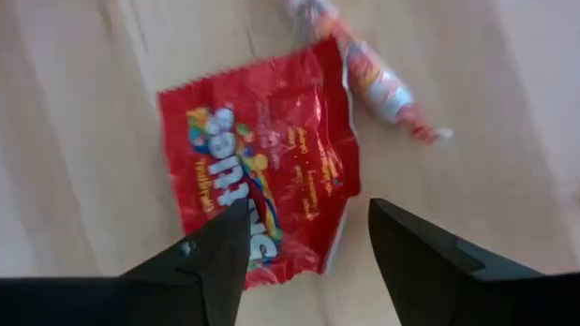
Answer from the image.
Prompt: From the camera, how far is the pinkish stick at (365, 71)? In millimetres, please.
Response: 107 mm.

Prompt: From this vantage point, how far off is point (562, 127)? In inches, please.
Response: 4.3 in.

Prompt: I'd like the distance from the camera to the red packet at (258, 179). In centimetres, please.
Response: 10.5 cm.

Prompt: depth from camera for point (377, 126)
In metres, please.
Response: 0.115 m.

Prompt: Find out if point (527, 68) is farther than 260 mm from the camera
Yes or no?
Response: No.

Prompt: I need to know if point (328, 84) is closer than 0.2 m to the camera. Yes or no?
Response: Yes.

